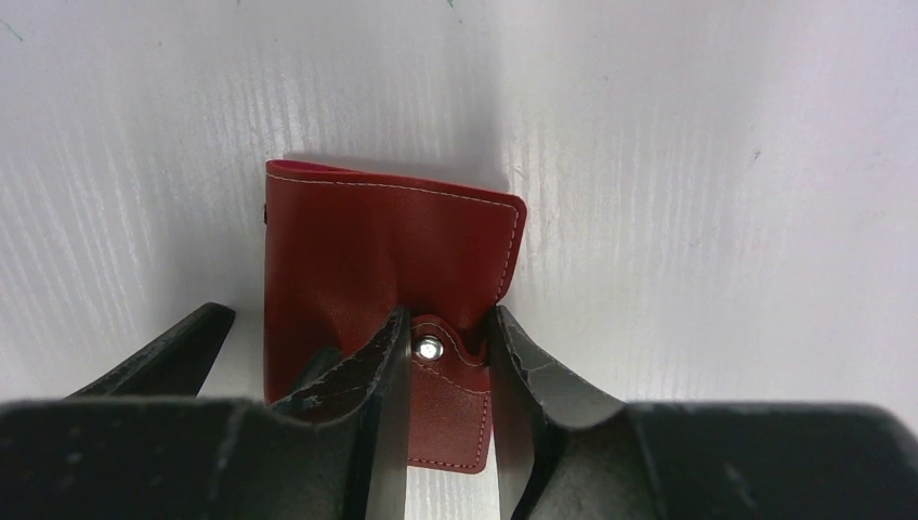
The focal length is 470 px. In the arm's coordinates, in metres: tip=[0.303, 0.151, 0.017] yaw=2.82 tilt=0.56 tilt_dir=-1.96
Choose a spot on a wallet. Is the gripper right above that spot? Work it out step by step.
Wallet: pixel (383, 241)
Spot straight below the gripper: (451, 314)
Offset right in the picture ≈ -0.021 m
Offset up in the picture ≈ 0.025 m
Picture right, in the arm's axes = (cos(yaw), sin(yaw)) = (cos(2.82), sin(2.82)) = (-0.949, 0.316)
Picture up, in the arm's axes = (-sin(yaw), cos(yaw)) = (-0.316, -0.949)
Move = offset right × picture right + offset up × picture up = -0.021 × (-0.949, 0.316) + 0.025 × (-0.316, -0.949) = (0.012, -0.030) m
Target = tip + move = (0.303, 0.151) + (0.012, -0.030) = (0.315, 0.121) m
Distance to move = √(0.012² + (-0.030)²) = 0.032 m
Lined up (within 0.02 m)? 0.032 ≥ 0.02, so no
